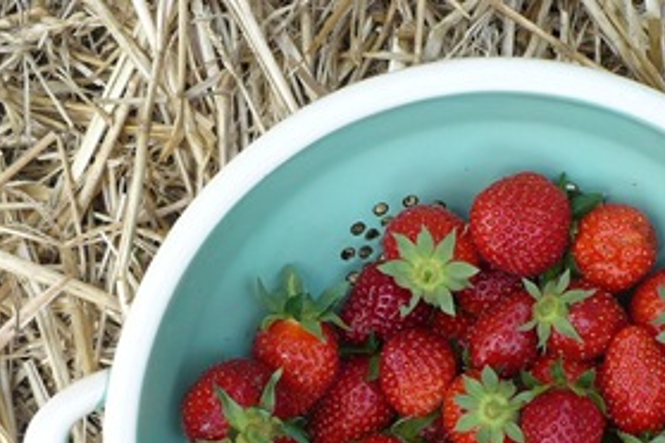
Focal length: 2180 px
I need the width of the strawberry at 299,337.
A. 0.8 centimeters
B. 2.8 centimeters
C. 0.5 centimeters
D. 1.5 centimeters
B
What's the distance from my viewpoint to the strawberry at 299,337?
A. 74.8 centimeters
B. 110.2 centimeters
A
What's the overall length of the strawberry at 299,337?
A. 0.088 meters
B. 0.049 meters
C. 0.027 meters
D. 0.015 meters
B
